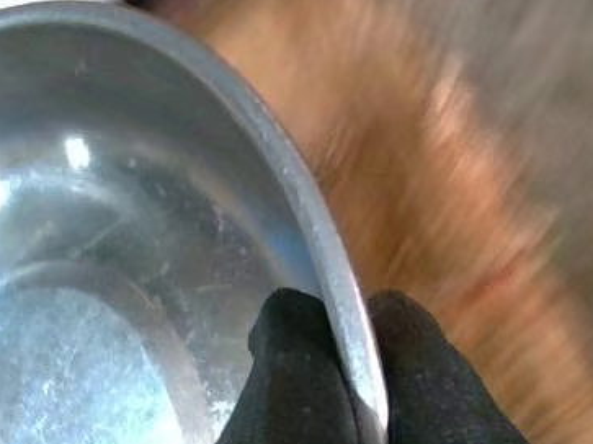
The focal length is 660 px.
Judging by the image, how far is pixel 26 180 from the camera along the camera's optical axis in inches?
6.24

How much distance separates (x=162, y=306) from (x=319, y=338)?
63 millimetres

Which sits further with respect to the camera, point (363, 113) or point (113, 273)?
point (363, 113)

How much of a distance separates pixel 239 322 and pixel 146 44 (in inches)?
2.03

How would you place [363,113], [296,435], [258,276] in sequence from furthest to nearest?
[363,113] → [258,276] → [296,435]

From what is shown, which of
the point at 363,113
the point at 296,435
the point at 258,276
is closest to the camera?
the point at 296,435

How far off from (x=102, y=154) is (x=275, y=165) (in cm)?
7.3

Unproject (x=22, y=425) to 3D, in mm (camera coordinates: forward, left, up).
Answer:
(139, 59, -44)

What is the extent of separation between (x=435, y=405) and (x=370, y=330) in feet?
0.035

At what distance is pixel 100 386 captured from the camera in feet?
0.437

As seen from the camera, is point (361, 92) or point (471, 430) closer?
point (471, 430)

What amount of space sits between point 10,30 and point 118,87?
0.072 ft

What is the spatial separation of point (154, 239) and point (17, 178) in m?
0.044

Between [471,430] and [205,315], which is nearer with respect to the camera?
[471,430]

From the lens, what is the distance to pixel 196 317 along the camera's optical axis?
0.129 meters

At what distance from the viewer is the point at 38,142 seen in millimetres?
153

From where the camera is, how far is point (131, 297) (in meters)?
0.139

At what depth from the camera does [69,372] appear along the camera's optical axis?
0.138 m

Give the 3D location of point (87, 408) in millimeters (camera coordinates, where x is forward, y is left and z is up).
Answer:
(132, 42, -38)

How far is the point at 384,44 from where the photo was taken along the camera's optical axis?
0.212 meters

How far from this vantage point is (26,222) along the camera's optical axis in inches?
6.23

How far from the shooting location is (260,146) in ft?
0.295

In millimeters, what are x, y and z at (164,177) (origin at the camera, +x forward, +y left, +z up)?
(139, 28, 9)
